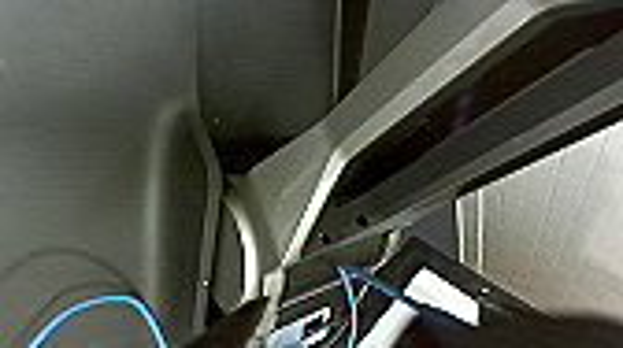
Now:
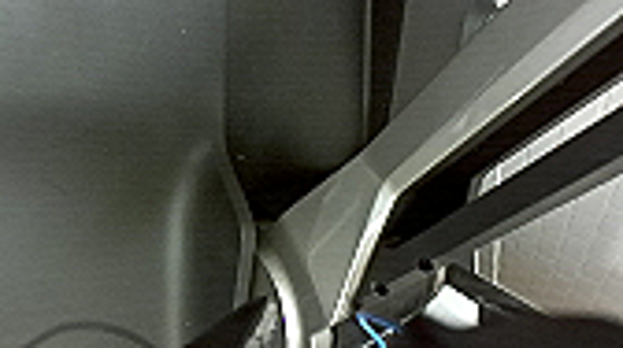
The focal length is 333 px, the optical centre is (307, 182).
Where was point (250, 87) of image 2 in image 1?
[224, 58]
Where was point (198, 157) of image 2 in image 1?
[173, 113]
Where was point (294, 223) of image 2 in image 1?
[259, 179]
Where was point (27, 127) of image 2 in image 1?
[23, 74]
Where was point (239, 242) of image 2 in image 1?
[206, 188]
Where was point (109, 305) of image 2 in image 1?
[92, 239]
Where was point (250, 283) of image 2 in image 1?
[217, 226]
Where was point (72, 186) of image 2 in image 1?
[60, 129]
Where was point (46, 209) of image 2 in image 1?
[38, 147]
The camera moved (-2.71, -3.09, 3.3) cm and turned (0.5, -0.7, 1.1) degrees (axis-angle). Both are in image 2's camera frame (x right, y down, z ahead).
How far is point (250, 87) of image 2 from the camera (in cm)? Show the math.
In image 1: (224, 58)
Lens distortion: small
Corrected for the turn = (224, 58) rotated by (-0.5, 0.7, -1.1) degrees = (226, 63)
Disparity in x = 226 - 250 = -24 px
Pixels from centre = 226 - 307 = -81 px
Depth = (focal length × move right - pixels from centre × move ahead) / disparity = (333 × (-2.71) - (-81) × 3.3) / (-24) = (-902.43 - (-267.3)) / (-24) = -635.13 / (-24) = 26.5 cm
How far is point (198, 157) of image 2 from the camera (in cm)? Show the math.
In image 1: (173, 113)
Lens distortion: small
Corrected for the turn = (173, 113) rotated by (-0.5, 0.7, -1.1) degrees = (177, 119)
Disparity in y = 119 - 157 = -38 px
Pixels from centre = 119 - 182 = -63 px
Depth = (focal length × move down - pixels from centre × move ahead) / disparity = (333 × (-3.09) - (-63) × 3.3) / (-38) = (-1028.97 - (-207.9)) / (-38) = -821.07 / (-38) = 21.6 cm
